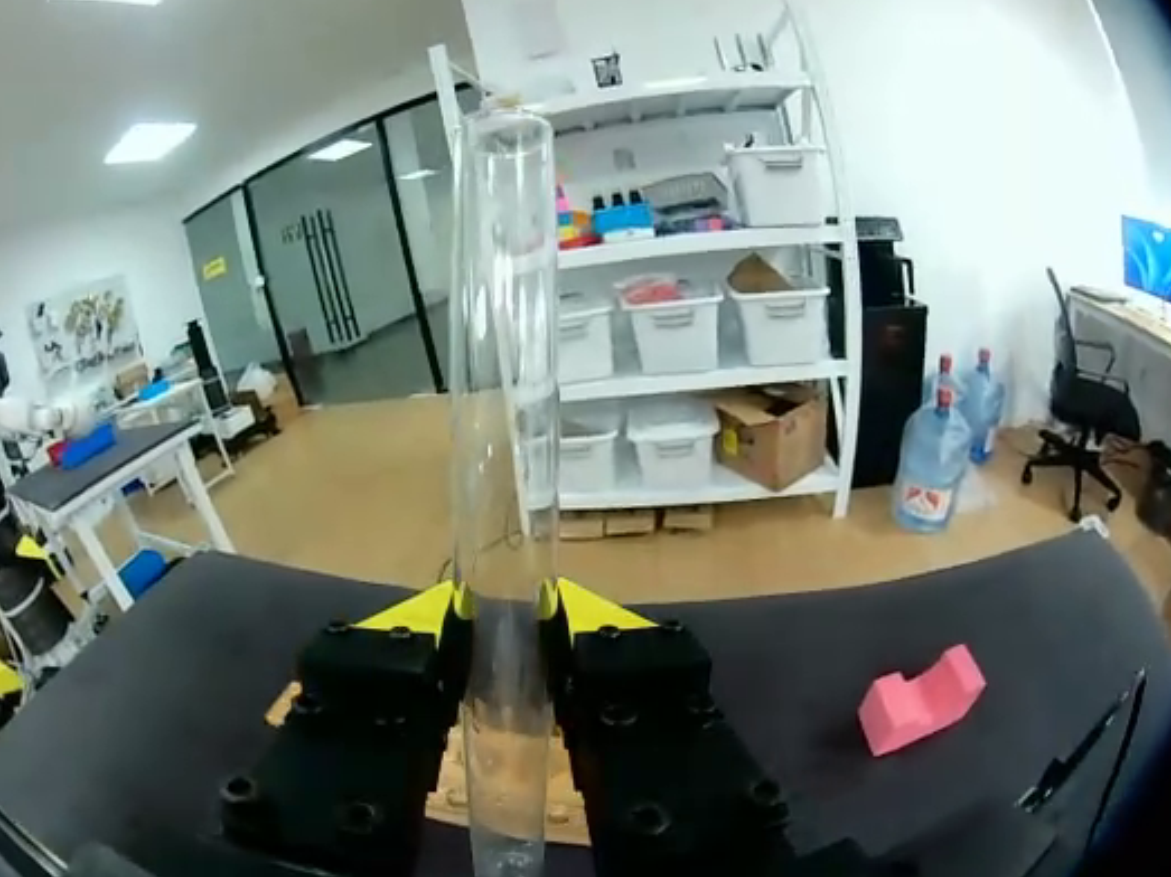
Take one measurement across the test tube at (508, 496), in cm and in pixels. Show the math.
Physical size: about 2.1 cm
Edge pixels: (452, 498), (555, 495)
Size in the image = sqrt((555 - 452)^2 + (498 - 495)^2) = 103 px
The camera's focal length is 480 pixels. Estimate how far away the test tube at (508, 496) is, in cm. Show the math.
Distance from the camera = focal length * physical size / size in the image = 480 * 2.1 / 103 = 9.8 cm
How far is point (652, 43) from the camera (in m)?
1.35
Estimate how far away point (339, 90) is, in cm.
273.6
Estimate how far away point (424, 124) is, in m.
2.77
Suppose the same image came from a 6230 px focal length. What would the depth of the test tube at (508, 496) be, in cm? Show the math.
Distance from the camera = focal length * physical size / size in the image = 6230 * 2.1 / 103 = 127.0 cm
